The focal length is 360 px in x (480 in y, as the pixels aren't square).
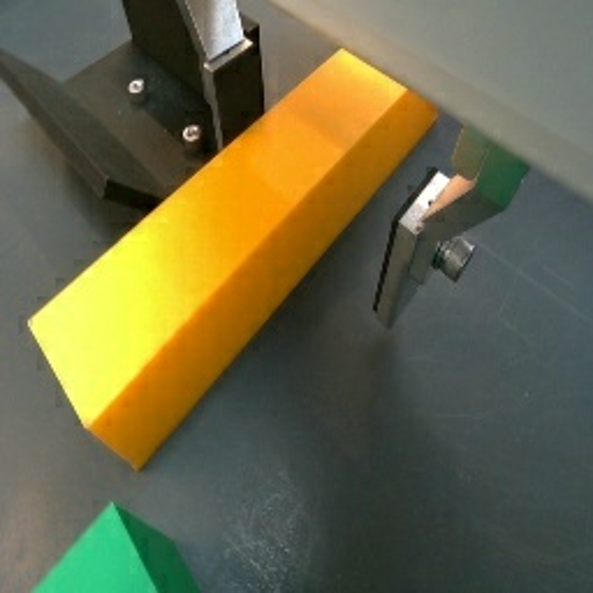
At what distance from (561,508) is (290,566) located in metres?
0.090

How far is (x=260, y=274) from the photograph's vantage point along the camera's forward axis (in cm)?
13.1

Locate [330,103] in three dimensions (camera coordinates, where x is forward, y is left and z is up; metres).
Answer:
(0.153, -0.017, 0.061)

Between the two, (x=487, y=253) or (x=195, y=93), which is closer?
(x=487, y=253)

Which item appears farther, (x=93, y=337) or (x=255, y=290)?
(x=255, y=290)

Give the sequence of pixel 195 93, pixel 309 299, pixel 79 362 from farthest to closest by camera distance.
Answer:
pixel 195 93 → pixel 309 299 → pixel 79 362

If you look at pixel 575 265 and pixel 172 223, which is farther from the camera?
pixel 575 265

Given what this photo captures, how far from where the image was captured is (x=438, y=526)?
0.384 feet

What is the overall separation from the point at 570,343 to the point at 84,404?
0.174 m

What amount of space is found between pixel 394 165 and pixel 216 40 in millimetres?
98

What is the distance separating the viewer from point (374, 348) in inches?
5.69

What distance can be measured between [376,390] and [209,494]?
67 mm

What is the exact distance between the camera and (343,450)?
0.421ft

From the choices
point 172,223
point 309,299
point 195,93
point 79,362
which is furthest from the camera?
point 195,93

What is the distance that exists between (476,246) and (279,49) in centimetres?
15.8

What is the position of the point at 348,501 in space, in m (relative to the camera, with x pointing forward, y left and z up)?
(0.121, -0.020, -0.052)

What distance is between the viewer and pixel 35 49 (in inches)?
9.82

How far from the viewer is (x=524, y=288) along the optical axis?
154 mm

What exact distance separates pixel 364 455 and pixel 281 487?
0.100 feet

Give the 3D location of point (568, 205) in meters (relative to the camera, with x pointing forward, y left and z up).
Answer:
(0.173, -0.135, 0.033)

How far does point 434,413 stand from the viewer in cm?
13.3

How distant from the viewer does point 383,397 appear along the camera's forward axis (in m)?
0.136

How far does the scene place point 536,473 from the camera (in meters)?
0.123
